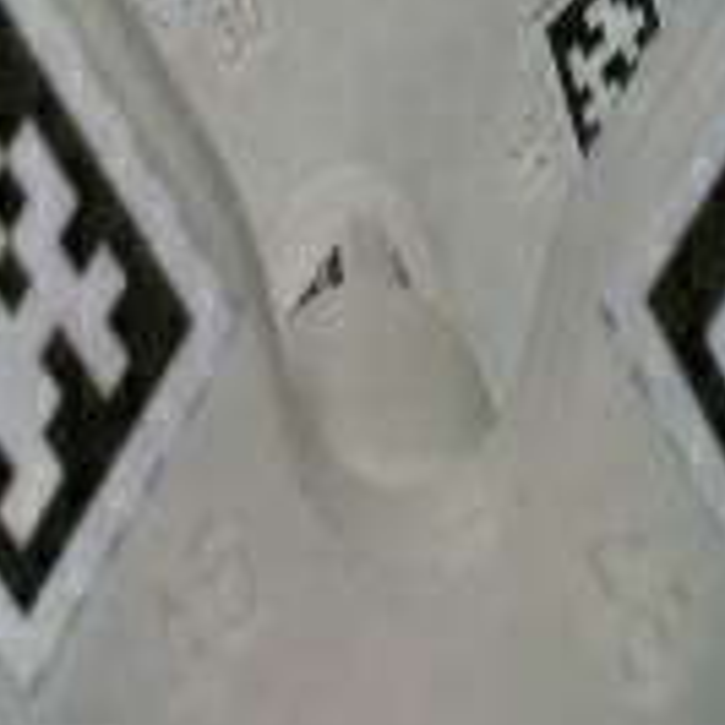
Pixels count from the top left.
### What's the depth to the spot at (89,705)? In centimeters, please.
around 6.9 cm

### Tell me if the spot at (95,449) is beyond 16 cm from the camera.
no

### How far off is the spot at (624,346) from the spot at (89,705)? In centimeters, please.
around 4.5 cm

